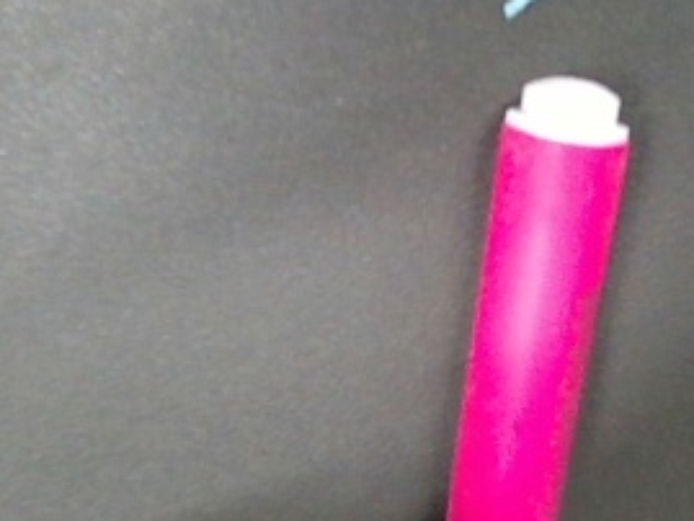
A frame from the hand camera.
Q: distance between the pink marker at [517, 470] and the point at [607, 272]?
Roughly 3.0 cm.
Work out how far the pink marker at [517, 470] is from the camera's viewpoint.
Roughly 12.6 cm.
What's the as-the-crow-flies distance from the point at [45, 194] to the point at [362, 86]?
Roughly 4.4 cm.
Length of the straight line joining the point at [282, 212] and the point at [6, 148]?
Roughly 3.5 cm.
need distance the point at [411, 148] to the point at [107, 429]
Roughly 5.8 cm.
Camera distance of the point at [45, 194]?
Roughly 13.7 cm.
How far away from the viewer does the point at [362, 86] sit?
Roughly 13.0 cm.
The point at [6, 148]: less than 20 cm from camera?
Yes.
